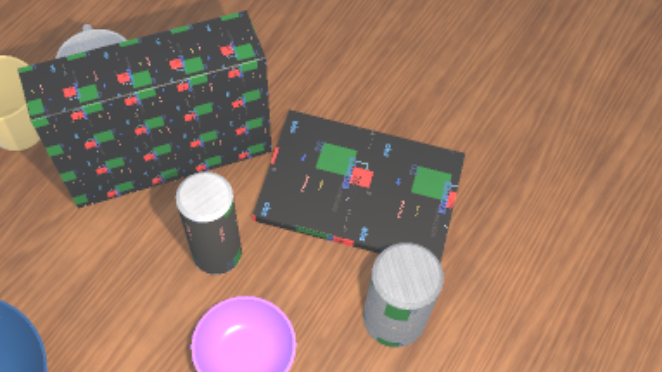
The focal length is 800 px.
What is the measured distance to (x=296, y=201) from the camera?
884 millimetres

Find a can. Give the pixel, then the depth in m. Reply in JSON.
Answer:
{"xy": [210, 222], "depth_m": 0.740}

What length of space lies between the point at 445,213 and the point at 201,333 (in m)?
0.295

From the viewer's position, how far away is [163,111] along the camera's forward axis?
2.596 feet

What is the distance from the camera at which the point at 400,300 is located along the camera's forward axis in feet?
2.345

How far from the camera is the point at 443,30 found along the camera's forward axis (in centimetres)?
102.4

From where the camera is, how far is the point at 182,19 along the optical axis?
101.7cm

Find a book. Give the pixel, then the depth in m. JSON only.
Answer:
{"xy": [358, 186], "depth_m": 0.896}

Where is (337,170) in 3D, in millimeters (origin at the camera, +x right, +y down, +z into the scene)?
(8, -16, 905)

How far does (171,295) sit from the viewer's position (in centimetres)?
83.8

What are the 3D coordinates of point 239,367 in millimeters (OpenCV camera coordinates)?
(-93, 184, 799)

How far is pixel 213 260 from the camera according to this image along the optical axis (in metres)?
0.814

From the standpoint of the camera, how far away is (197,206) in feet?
2.428
